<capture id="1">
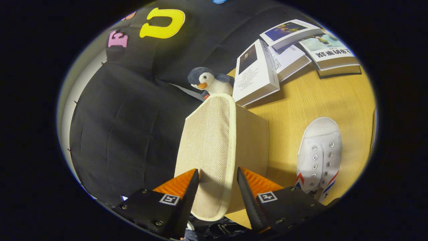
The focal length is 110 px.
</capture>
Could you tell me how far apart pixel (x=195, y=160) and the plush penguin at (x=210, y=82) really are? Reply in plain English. The segment joining pixel (x=195, y=160) and the plush penguin at (x=210, y=82) has a length of 0.316 m.
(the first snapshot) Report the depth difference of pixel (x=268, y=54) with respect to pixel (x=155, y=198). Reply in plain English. Depth-wise, pixel (x=268, y=54) exceeds pixel (x=155, y=198) by 0.177 m.
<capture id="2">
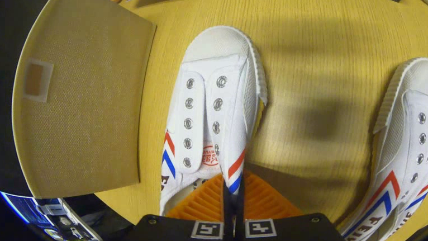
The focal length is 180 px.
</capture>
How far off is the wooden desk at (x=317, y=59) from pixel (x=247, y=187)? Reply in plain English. The distance of pixel (x=247, y=187) from the wooden desk at (x=317, y=59) is about 0.143 m.
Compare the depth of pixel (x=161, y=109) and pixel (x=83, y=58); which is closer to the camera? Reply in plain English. In the comparison between pixel (x=161, y=109) and pixel (x=83, y=58), the closer to the camera is pixel (x=83, y=58).
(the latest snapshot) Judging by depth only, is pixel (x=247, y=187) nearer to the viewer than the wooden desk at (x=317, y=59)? yes
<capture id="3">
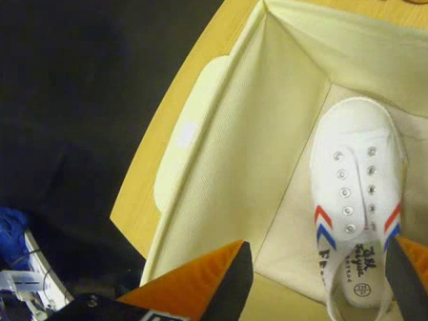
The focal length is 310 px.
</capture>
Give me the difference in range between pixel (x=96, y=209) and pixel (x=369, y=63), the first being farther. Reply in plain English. Compared with pixel (x=369, y=63), pixel (x=96, y=209) is farther from the lens by 0.809 m.
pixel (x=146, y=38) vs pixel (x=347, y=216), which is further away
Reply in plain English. Comparing how far pixel (x=146, y=38) and pixel (x=347, y=216) are from the camera, the farther is pixel (x=146, y=38).
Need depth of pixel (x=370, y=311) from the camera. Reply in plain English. The camera depth at pixel (x=370, y=311) is 0.231 m.
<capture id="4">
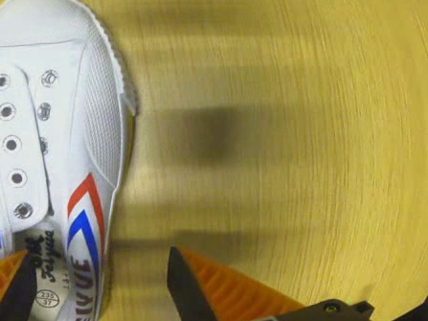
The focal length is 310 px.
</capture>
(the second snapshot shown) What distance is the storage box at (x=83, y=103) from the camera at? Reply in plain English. Looking through the camera, the storage box at (x=83, y=103) is about 0.160 m away.
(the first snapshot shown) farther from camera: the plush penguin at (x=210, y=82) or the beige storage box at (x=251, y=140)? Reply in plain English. Between the plush penguin at (x=210, y=82) and the beige storage box at (x=251, y=140), the object deeper in the scene is the plush penguin.
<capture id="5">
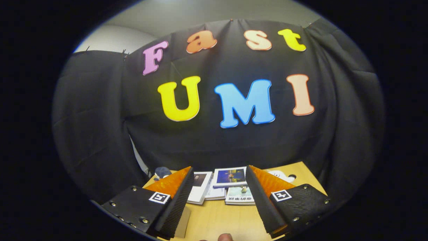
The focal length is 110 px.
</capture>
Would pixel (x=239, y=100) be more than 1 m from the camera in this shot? no
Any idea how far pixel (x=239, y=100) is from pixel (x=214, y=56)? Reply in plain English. Measured in 3D, the distance from pixel (x=239, y=100) to pixel (x=214, y=56) is 0.344 m.
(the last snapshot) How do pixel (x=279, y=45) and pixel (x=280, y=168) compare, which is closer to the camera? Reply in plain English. In the comparison between pixel (x=279, y=45) and pixel (x=280, y=168), the closer to the camera is pixel (x=279, y=45).
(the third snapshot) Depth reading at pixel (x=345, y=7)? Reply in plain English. Along the camera's viewing axis, pixel (x=345, y=7) is 0.306 m out.
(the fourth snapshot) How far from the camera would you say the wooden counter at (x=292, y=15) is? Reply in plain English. Seen from the camera, the wooden counter at (x=292, y=15) lies at a depth of 0.191 m.
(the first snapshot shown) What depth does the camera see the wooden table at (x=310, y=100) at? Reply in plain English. The distance from the camera to the wooden table at (x=310, y=100) is 0.174 m.
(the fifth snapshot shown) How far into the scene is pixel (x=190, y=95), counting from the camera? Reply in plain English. The distance from the camera to pixel (x=190, y=95) is 0.682 m.
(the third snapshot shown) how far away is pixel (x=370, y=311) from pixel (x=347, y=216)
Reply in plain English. In the real scene, pixel (x=347, y=216) and pixel (x=370, y=311) are separated by 0.112 m, point to point.
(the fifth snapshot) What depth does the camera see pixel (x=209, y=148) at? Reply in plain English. Looking through the camera, pixel (x=209, y=148) is about 0.739 m away.
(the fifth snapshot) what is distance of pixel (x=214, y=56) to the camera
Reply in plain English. Pixel (x=214, y=56) lies at roughly 0.599 m from the camera.
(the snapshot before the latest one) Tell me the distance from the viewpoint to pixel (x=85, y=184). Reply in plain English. Looking through the camera, pixel (x=85, y=184) is about 0.133 m away.
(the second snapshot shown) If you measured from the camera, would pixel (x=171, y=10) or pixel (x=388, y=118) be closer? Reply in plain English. Depth-wise, of pixel (x=171, y=10) and pixel (x=388, y=118), the nearer is pixel (x=388, y=118).
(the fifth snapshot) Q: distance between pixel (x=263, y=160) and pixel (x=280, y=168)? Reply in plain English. Measured in 3D, the distance from pixel (x=263, y=160) to pixel (x=280, y=168) is 0.145 m.
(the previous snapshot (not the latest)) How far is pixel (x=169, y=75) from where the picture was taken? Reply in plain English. Pixel (x=169, y=75) lies at roughly 0.180 m from the camera.
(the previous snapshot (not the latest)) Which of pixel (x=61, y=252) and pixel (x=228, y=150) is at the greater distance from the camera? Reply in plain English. Between pixel (x=61, y=252) and pixel (x=228, y=150), the one lying at greater depth is pixel (x=228, y=150).
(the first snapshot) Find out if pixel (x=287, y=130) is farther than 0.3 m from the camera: no
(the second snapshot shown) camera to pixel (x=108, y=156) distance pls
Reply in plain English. The camera depth at pixel (x=108, y=156) is 0.194 m.
